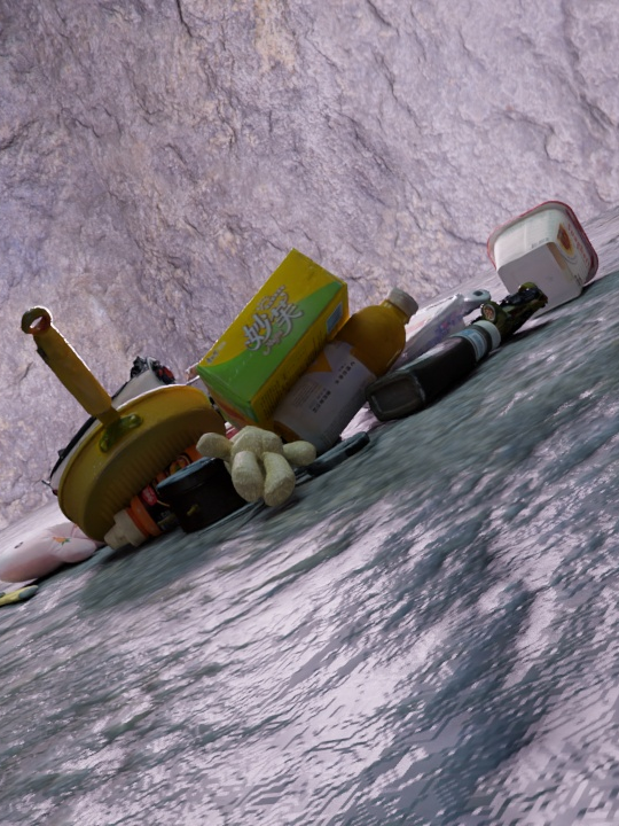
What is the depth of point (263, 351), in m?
1.058
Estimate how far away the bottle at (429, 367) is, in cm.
106.4
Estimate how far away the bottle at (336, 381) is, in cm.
105.9
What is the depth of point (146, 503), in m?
1.060
